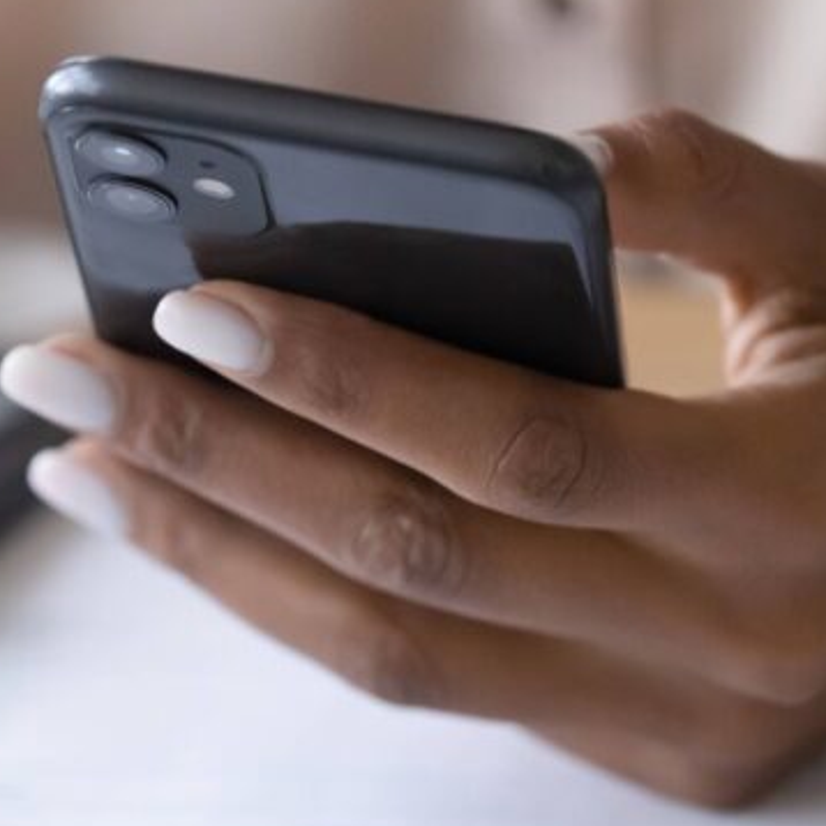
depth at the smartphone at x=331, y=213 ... 0.54 m
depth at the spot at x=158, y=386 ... 0.57 m
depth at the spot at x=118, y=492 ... 0.60 m
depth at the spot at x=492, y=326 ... 0.55 m
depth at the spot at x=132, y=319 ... 0.58 m
